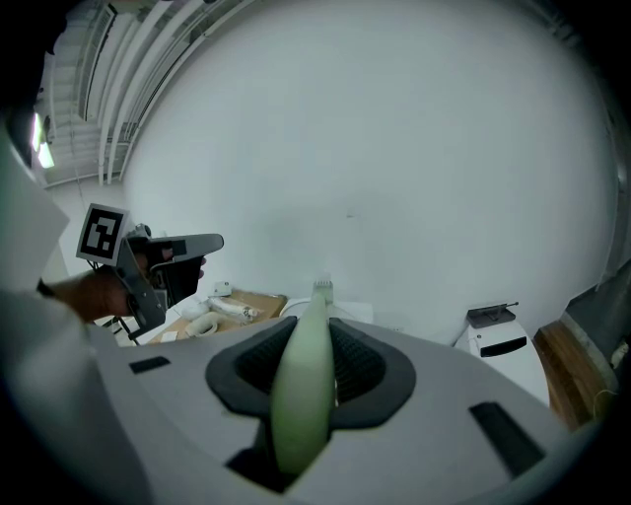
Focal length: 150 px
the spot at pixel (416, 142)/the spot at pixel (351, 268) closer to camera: the spot at pixel (416, 142)
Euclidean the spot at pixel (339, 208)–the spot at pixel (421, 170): 334mm
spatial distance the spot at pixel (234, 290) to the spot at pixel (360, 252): 841mm
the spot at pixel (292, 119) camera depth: 494mm
